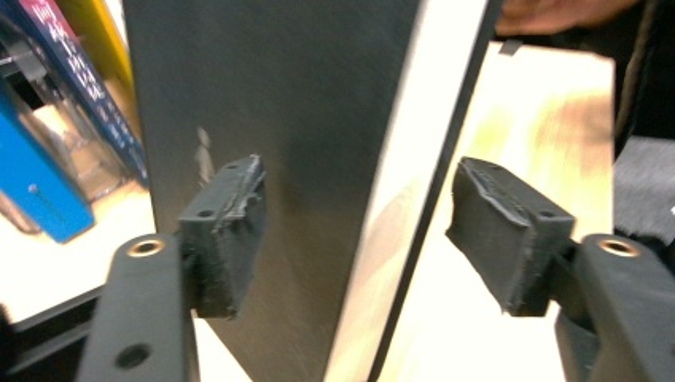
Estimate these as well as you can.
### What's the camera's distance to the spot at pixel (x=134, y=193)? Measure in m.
0.294 meters.

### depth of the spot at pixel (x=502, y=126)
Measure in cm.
33.0 centimeters.

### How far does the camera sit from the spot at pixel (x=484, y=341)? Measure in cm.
18.4 centimeters.

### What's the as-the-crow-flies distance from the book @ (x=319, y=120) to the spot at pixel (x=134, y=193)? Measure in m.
0.260 meters.

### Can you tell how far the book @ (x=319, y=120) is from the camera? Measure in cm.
9.8 centimeters.

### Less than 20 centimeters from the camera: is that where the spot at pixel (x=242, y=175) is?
Yes.

